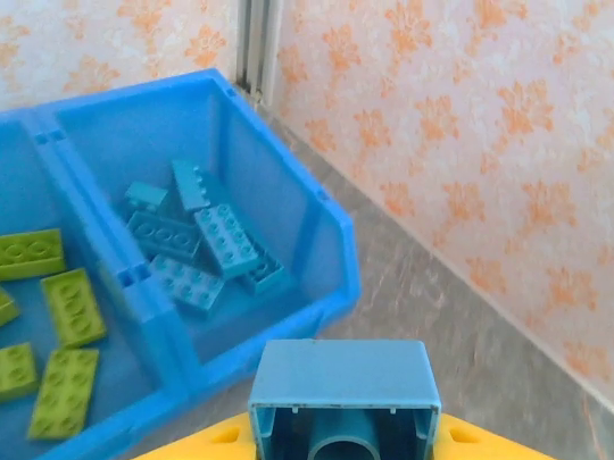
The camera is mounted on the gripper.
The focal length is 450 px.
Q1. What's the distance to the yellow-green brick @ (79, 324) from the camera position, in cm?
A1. 34.5cm

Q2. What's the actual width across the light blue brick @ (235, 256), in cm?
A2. 3.3cm

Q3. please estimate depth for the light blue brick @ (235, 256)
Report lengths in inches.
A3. 14.7in

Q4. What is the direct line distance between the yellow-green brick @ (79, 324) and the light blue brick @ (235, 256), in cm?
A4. 13.1cm

